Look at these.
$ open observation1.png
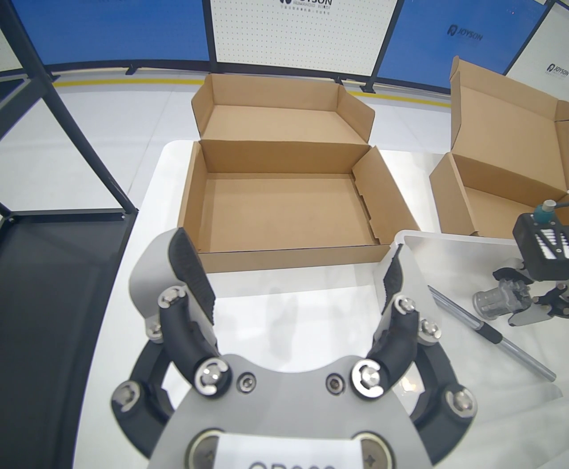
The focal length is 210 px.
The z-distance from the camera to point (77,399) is 27.1 cm.
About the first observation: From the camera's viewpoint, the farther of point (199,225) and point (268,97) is point (268,97).
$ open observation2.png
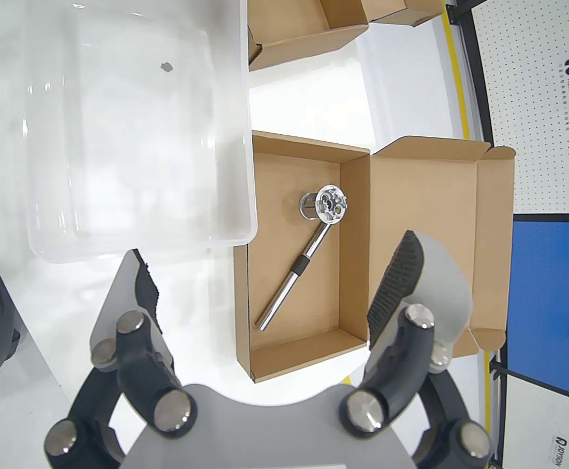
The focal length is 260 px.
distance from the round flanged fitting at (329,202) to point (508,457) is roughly 377.0 cm
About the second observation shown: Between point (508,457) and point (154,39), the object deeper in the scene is point (508,457).
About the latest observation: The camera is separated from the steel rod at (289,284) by 40.8 cm.
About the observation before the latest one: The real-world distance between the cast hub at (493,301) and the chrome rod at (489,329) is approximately 4.0 cm.
